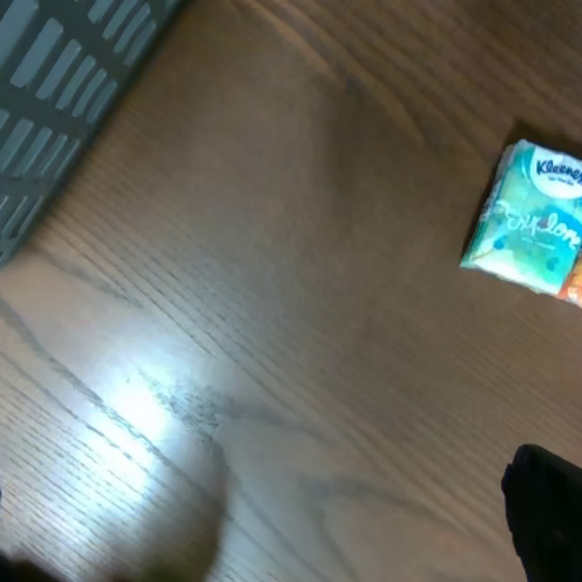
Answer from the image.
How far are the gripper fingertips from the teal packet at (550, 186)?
Roughly 264 mm.
